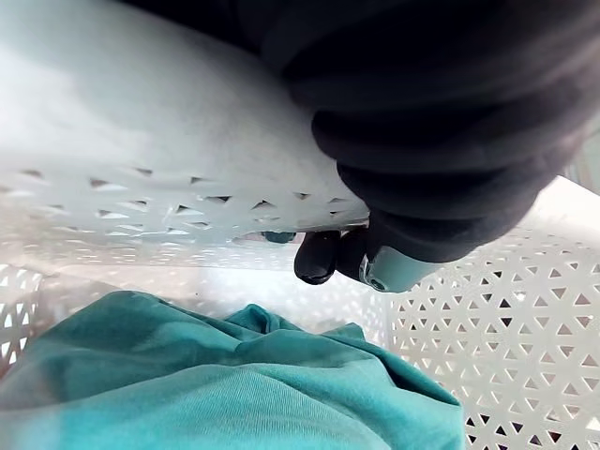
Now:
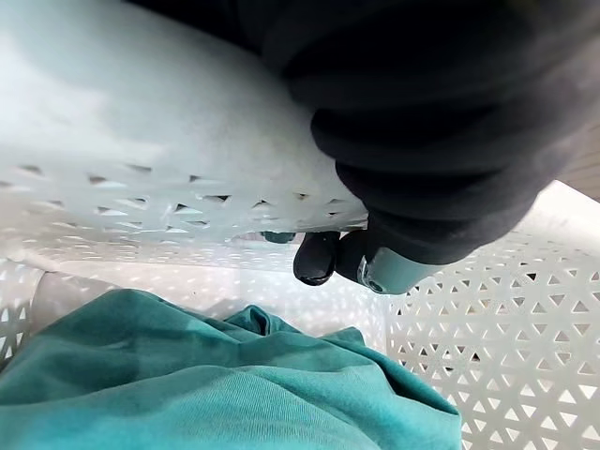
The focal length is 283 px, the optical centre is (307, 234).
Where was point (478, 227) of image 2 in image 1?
on the gripper
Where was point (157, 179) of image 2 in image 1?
moved
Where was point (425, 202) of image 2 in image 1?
on the gripper
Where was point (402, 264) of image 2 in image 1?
on the gripper
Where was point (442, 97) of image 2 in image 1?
on the gripper
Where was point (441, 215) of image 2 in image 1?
on the gripper
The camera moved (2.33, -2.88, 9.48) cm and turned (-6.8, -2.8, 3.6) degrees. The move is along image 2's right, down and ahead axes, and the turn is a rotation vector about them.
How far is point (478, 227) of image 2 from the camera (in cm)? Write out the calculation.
Match in image 1: it moves with the camera, so can't triangulate
Depth by eye ≈ 6.7 cm
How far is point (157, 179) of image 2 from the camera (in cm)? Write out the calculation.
Match in image 1: it moved, so can't triangulate
Depth by eye ≈ 7.9 cm
